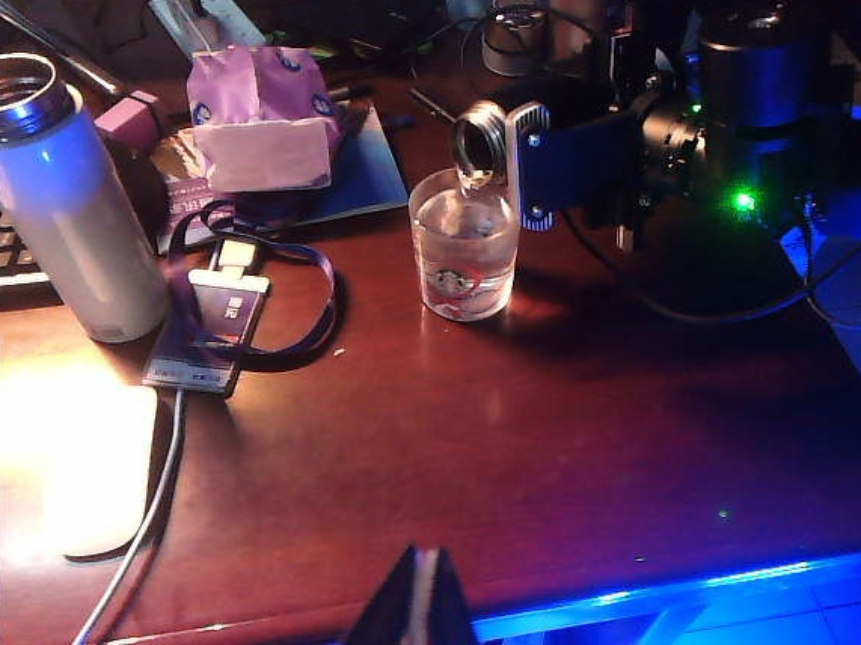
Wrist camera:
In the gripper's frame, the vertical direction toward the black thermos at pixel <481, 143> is down.
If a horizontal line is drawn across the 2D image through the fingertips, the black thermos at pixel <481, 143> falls above it.
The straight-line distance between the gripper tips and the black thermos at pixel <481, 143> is 36.2cm.
